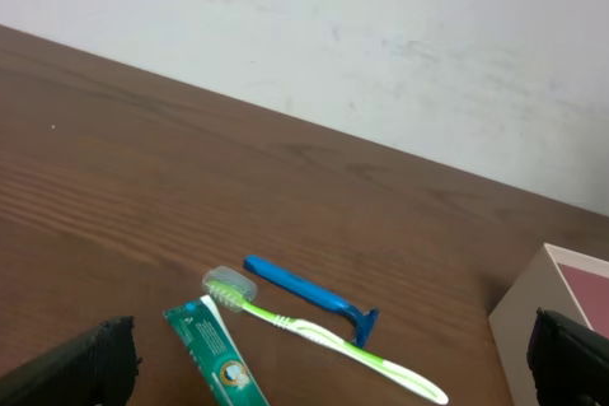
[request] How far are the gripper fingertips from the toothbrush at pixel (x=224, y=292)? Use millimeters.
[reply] 215 millimetres
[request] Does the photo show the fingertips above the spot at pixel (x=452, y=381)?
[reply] yes
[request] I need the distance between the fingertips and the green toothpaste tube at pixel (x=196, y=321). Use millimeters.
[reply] 200 millimetres
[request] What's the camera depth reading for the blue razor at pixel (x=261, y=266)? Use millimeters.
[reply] 328 millimetres
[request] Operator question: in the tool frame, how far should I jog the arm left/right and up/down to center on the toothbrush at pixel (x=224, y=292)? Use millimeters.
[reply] left by 71 millimetres; down by 123 millimetres
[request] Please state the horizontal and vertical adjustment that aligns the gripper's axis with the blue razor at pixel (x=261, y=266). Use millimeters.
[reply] left by 50 millimetres; down by 127 millimetres
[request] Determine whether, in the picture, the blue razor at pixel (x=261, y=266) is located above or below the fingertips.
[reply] above
